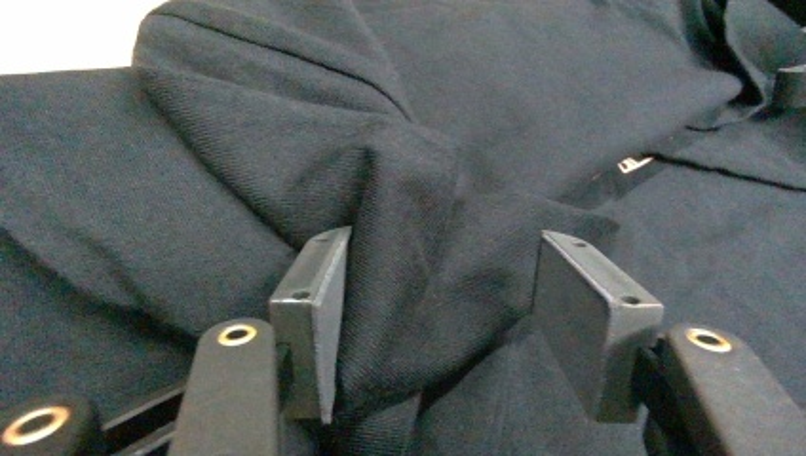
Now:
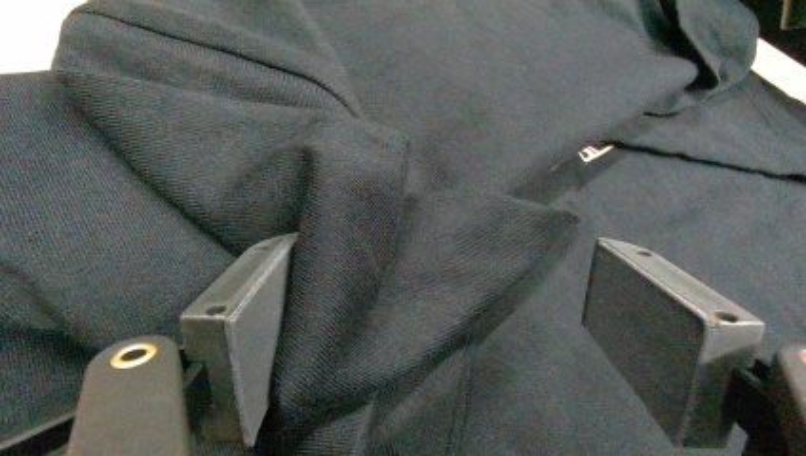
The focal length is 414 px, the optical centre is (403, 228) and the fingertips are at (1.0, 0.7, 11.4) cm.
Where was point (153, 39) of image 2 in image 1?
[222, 41]
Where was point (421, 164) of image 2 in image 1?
[469, 168]
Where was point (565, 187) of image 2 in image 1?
[605, 196]
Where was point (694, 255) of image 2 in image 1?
[734, 271]
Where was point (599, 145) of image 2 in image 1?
[638, 157]
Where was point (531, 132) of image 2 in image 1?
[573, 141]
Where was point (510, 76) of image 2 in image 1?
[553, 86]
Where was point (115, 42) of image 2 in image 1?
[187, 42]
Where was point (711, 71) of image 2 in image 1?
[756, 87]
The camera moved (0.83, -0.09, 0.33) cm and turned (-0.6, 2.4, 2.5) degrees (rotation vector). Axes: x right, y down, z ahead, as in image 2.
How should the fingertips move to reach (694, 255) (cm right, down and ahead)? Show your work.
In image 1: (734, 271)
Lens distortion: small
Without the rotation = (734, 271) rotated by (0.6, -2.4, -2.5) degrees = (708, 252)
Shift in x = 708 - 694 = 14 px
Pixels from centre = 708 - 403 = 305 px
Depth = (focal length * move right - pixels from centre * move ahead) / shift = (414 * 0.83 - 305 * 0.33) / 14 = (343.62 - 100.65) / 14 = 242.97 / 14 = 17.4 cm
Right of the camera ~ 12.4 cm
Down from the camera ~ 1.2 cm
Offset = (right, down, depth) - fingertips = (12.4, 1.2, 17.4) - (1.0, 0.7, 11.4) = (11.4, 0.5, 6.0) cm
If I closed now, would that point be between the fingertips? no
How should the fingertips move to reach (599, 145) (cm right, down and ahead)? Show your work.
In image 1: (638, 157)
Lens distortion: small
Without the rotation = (638, 157) rotated by (0.6, -2.4, -2.5) degrees = (613, 145)
Shift in x = 613 - 599 = 14 px
Pixels from centre = 613 - 403 = 210 px
Depth = (focal length * move right - pixels from centre * move ahead) / shift = (414 * 0.83 - 210 * 0.33) / 14 = (343.62 - 69.3) / 14 = 274.32 / 14 = 19.6 cm
Right of the camera = (x - centre x) * depth / focal length = (599 - 403) * 19.6 / 414 = 9.3 cm
Down from the camera = (y - centre y) * depth / focal length = (145 - 228) * 19.6 / 414 = -3.9 cm
Offset = (right, down, depth) - fingertips = (9.3, -3.9, 19.6) - (1.0, 0.7, 11.4) = (8.3, -4.6, 8.2) cm
If I closed now, would that point be between the fingertips? no
